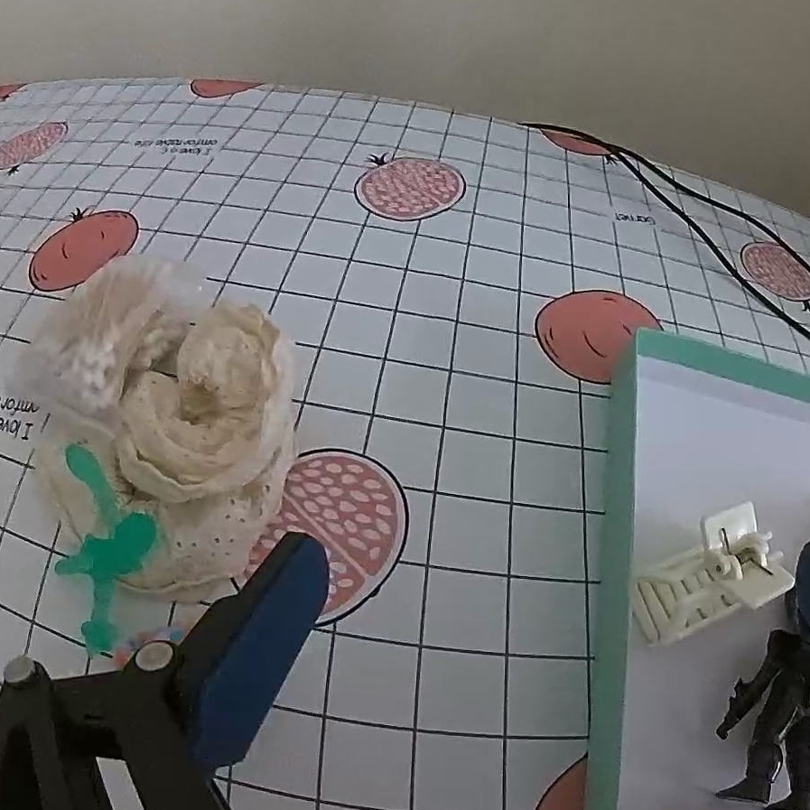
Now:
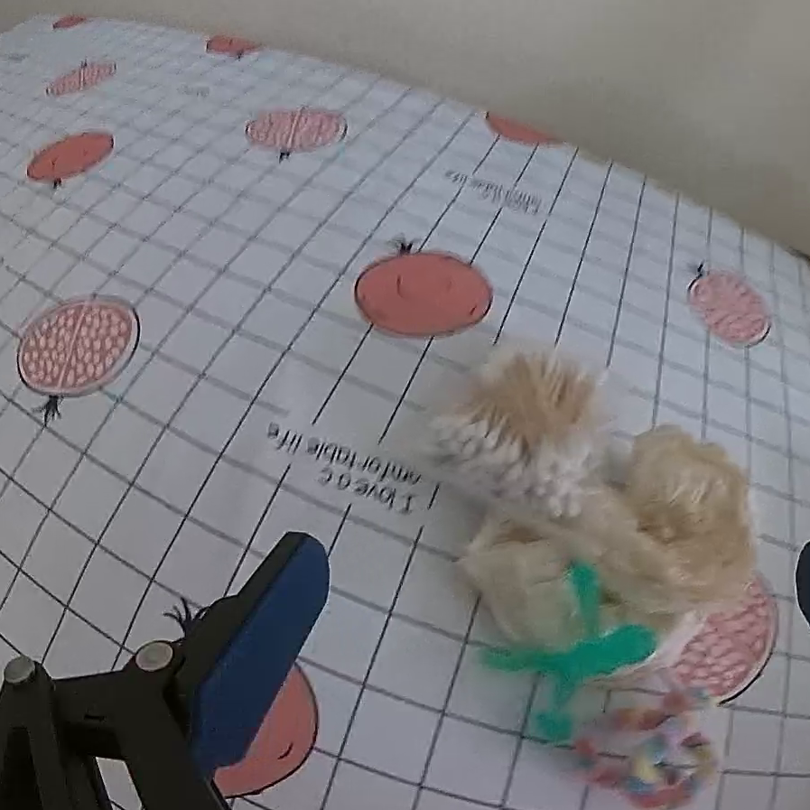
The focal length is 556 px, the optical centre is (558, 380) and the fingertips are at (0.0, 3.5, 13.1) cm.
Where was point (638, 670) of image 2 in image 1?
[192, 576]
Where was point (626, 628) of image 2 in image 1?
[129, 516]
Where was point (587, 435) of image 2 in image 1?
[123, 324]
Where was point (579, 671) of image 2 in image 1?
[103, 571]
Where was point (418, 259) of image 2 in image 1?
[85, 222]
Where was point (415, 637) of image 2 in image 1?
[19, 551]
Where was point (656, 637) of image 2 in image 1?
[160, 525]
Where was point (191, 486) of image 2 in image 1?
out of view
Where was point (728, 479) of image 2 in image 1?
[253, 339]
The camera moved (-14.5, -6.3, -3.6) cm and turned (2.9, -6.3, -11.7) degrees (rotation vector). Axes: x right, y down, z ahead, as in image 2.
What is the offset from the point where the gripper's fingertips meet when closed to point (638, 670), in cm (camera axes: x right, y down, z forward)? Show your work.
In image 1: (192, 576)
Lens distortion: too large to triangulate
Depth by eye ≈ 18.7 cm
Right of the camera ≈ 3.0 cm
Down from the camera ≈ 10.9 cm
Offset = (right, down, depth) - fingertips = (3.0, 10.9, 18.7) - (0.0, 3.5, 13.1) = (3.0, 7.4, 5.6) cm
Between the fingers? no
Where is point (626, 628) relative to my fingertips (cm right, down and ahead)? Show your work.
In image 1: (129, 516)
Lens distortion: too large to triangulate
Depth by eye ≈ 17.5 cm
Right of the camera ≈ 2.3 cm
Down from the camera ≈ 8.4 cm
Offset = (right, down, depth) - fingertips = (2.3, 8.4, 17.5) - (0.0, 3.5, 13.1) = (2.3, 4.9, 4.4) cm
Between the fingers? no
